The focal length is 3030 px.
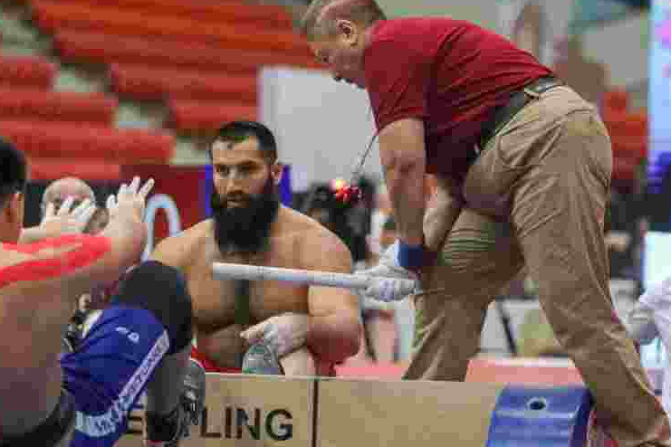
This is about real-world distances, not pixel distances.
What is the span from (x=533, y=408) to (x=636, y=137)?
32786 mm

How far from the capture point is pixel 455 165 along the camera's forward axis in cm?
818

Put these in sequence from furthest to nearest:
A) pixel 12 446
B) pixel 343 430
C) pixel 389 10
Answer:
pixel 389 10 → pixel 343 430 → pixel 12 446

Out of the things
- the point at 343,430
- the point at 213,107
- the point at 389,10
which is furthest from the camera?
the point at 389,10

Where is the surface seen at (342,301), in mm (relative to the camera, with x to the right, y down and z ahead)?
(24, 259, 10012)

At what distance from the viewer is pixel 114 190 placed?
46.6 feet

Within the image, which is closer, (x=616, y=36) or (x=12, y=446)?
(x=12, y=446)

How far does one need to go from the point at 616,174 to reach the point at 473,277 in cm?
3160

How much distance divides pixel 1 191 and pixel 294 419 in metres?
2.09

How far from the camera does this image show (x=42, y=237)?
7806 mm

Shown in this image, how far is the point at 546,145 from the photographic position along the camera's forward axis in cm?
784

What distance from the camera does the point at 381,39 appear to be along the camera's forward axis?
7.93 metres

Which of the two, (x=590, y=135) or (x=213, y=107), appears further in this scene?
(x=213, y=107)

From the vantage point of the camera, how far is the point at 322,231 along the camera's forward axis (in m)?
10.3

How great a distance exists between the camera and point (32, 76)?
30111mm

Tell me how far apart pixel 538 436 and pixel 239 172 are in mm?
2612

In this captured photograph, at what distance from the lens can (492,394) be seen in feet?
27.4

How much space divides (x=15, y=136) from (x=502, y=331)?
6.62m

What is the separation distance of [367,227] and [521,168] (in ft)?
42.1

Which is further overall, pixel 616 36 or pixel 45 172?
pixel 616 36

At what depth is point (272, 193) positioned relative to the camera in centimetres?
1035

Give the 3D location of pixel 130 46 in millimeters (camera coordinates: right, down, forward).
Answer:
(-2217, -1918, 32754)

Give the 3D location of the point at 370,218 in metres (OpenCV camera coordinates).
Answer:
(0.26, -0.04, 22.47)
